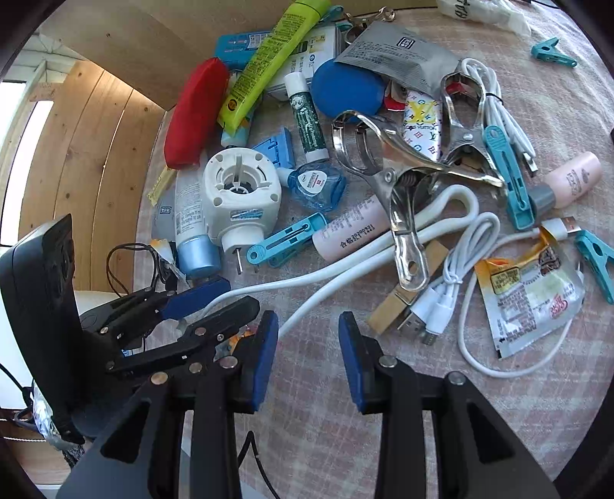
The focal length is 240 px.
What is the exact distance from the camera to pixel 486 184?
0.10 meters

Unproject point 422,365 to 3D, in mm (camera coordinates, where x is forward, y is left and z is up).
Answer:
(116, -67, -65)

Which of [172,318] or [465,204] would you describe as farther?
[172,318]

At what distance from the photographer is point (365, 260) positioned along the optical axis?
0.12 meters

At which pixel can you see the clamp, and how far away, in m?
[399,180], 0.096 m

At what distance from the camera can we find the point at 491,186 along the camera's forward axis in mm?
99

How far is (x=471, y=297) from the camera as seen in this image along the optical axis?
0.346 ft

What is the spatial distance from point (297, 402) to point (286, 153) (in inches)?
7.55

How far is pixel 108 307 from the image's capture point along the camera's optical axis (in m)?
0.13

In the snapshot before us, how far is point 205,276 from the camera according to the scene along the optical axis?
0.678 feet

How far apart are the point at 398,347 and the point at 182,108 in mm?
255

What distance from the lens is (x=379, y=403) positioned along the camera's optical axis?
63mm

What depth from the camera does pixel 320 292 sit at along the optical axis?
0.413 ft

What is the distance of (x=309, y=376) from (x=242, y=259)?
10.7 cm

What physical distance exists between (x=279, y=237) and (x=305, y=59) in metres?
0.14

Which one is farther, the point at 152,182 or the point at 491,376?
the point at 152,182

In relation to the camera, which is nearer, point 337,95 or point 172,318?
point 337,95

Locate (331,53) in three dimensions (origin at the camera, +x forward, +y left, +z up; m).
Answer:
(0.128, -0.018, 0.152)
